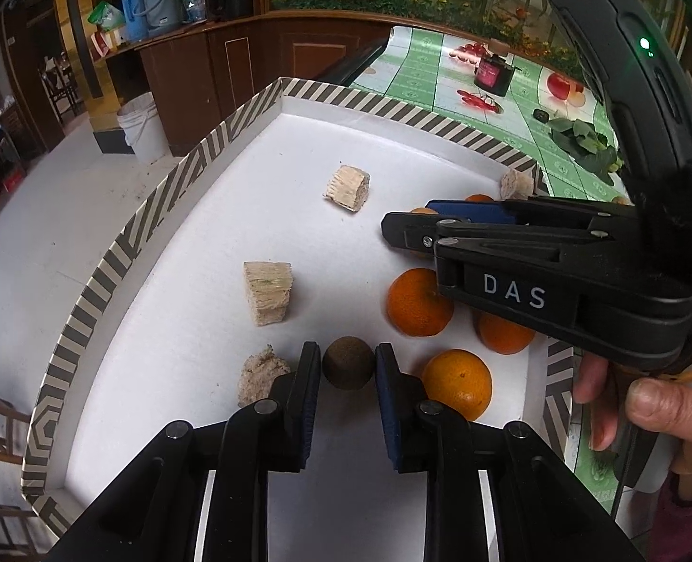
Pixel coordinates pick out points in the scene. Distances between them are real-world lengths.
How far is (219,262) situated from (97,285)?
0.067 metres

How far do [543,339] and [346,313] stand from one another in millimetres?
110

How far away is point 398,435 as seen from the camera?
71 millimetres

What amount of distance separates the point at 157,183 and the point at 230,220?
1.528m

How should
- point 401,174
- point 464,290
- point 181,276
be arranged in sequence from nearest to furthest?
point 464,290
point 181,276
point 401,174

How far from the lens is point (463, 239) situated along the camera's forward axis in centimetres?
9.1

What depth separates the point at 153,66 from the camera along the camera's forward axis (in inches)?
34.02

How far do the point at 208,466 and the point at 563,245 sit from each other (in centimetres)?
11.8

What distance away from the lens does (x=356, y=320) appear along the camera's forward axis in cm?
14.1

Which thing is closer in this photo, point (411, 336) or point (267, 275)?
point (267, 275)

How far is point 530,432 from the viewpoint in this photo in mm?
62

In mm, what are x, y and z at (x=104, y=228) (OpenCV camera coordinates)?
(-1228, -269, 1103)

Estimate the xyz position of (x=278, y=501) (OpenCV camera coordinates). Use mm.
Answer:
(-28, 93, 95)

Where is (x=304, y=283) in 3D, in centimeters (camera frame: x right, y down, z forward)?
(-2.1, 0.1, 14.8)

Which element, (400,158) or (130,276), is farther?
(400,158)

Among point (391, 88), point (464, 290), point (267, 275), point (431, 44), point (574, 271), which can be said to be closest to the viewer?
point (574, 271)

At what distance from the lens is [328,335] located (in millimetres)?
136

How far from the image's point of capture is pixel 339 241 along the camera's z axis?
0.164 meters

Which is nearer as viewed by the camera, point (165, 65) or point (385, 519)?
point (385, 519)

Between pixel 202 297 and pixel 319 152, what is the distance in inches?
5.25

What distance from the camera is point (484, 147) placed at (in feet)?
0.642

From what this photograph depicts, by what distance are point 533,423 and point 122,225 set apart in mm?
1596

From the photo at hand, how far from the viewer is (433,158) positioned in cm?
21.5
